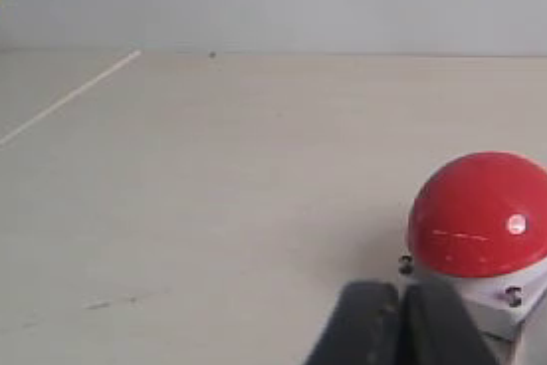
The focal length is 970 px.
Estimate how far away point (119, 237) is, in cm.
73.6
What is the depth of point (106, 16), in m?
1.106
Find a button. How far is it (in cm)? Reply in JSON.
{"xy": [490, 219], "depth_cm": 52.2}
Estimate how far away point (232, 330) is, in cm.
59.3
